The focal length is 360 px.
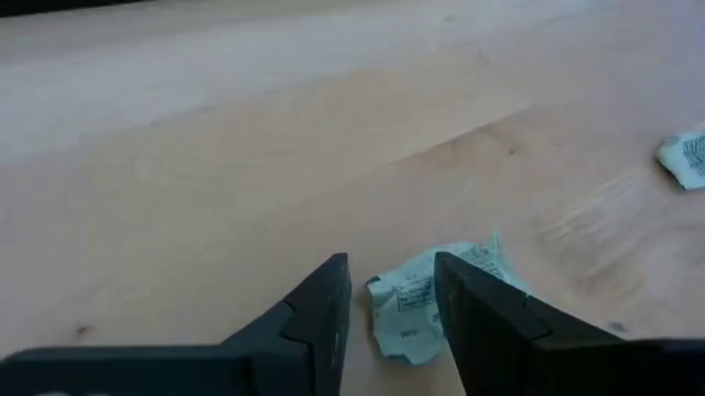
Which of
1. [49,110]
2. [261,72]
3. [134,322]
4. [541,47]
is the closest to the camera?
[134,322]

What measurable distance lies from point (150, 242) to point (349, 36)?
121mm

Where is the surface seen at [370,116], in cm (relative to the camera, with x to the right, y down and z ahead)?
(0.6, -3.5, 14.4)

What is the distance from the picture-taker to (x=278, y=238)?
0.112 meters

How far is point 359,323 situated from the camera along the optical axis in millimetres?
105

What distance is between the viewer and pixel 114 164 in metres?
0.111

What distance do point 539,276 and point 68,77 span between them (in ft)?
0.586

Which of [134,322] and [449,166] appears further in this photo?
[449,166]

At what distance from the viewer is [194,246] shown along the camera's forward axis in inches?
4.13

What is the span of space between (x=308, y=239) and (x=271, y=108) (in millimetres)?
54

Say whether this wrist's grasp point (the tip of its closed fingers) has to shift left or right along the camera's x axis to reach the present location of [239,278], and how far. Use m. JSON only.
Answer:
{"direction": "left", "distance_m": 0.044}

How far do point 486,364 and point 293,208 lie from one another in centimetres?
7.2

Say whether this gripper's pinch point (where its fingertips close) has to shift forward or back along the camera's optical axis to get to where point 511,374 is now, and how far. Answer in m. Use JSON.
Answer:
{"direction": "back", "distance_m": 0.046}

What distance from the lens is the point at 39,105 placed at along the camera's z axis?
0.115 meters

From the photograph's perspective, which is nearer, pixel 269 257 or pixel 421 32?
pixel 269 257

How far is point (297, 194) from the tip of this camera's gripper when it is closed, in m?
0.038

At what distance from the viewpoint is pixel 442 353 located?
0.349 feet

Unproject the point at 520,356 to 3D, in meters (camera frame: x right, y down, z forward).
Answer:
(0.028, 0.027, 0.061)

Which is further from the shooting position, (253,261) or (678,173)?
(678,173)

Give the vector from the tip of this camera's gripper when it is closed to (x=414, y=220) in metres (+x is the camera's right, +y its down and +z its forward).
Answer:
(0.011, -0.012, 0.016)

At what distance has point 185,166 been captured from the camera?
4.57 inches

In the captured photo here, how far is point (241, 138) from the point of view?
0.126m

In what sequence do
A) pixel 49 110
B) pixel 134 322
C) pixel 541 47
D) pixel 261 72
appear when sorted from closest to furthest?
1. pixel 134 322
2. pixel 49 110
3. pixel 261 72
4. pixel 541 47

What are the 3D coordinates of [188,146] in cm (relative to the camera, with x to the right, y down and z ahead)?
(-5.6, -1.9, 12.0)

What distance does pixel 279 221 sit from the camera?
114 millimetres

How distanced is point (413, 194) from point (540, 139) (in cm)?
7.3

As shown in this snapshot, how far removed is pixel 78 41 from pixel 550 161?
0.631ft
